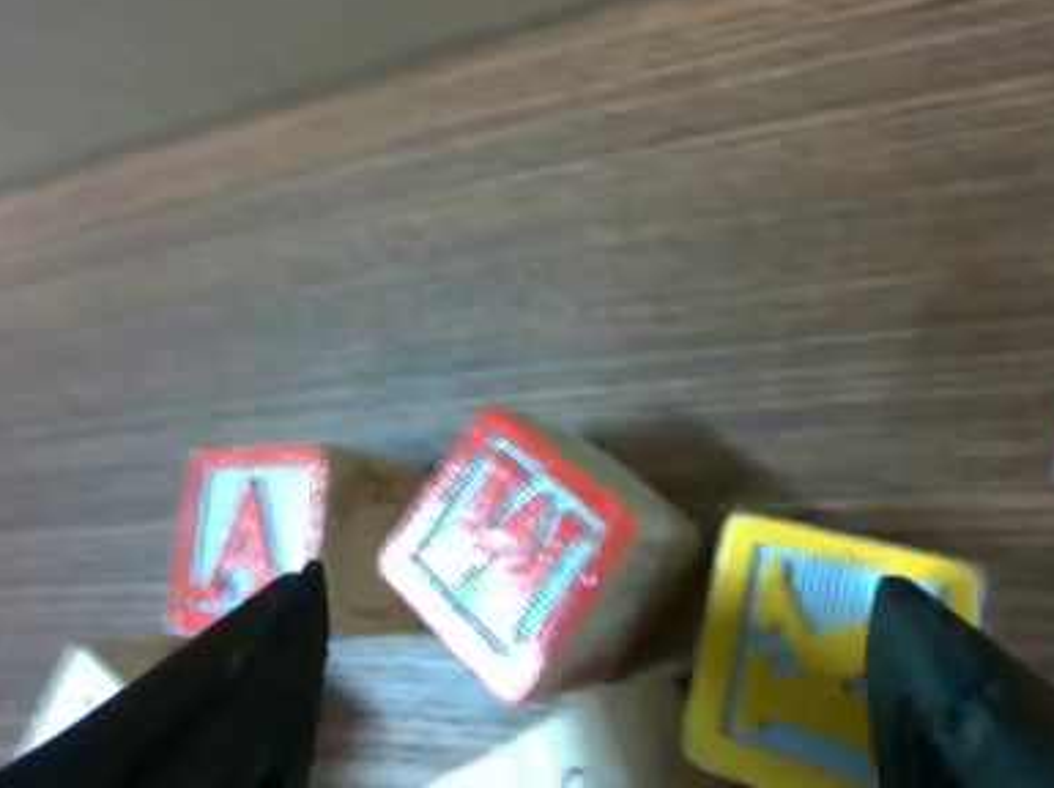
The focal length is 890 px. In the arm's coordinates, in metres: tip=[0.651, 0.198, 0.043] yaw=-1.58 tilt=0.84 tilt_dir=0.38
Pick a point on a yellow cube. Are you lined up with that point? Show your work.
Yellow cube: at (811, 641)
Spot straight below the gripper: (723, 613)
Error right in the picture ≈ 0.019 m
Error up in the picture ≈ -0.003 m
Picture right, in the arm's axes = (cos(yaw), sin(yaw)) = (cos(-1.58), sin(-1.58)) = (-0.009, -1.000)
Picture up, in the arm's axes = (-sin(yaw), cos(yaw)) = (1.000, -0.009)
Move = error right × picture right + error up × picture up = 0.019 × (-0.009, -1.000) + (-0.003) × (1.000, -0.009) = (-0.003, -0.019) m
New position = tip + move = (0.651, 0.198) + (-0.003, -0.019) = (0.648, 0.179) m
Distance to move = √((-0.003)² + (-0.019)²) = 0.019 m
Lined up (within 0.02 m)? 0.019 < 0.02, so yes
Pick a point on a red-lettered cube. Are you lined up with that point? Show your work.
Red-lettered cube: at (510, 548)
Spot straight below the gripper: (723, 613)
Error right in the picture ≈ -0.023 m
Error up in the picture ≈ 0.009 m
Picture right, in the arm's axes = (cos(yaw), sin(yaw)) = (cos(-1.58), sin(-1.58)) = (-0.009, -1.000)
Picture up, in the arm's axes = (-sin(yaw), cos(yaw)) = (1.000, -0.009)
Move = error right × picture right + error up × picture up = -0.023 × (-0.009, -1.000) + 0.009 × (1.000, -0.009) = (0.009, 0.023) m
New position = tip + move = (0.651, 0.198) + (0.009, 0.023) = (0.660, 0.221) m
Distance to move = √(0.009² + 0.023²) = 0.025 m
Lined up (within 0.02 m)? 0.025 ≥ 0.02, so no
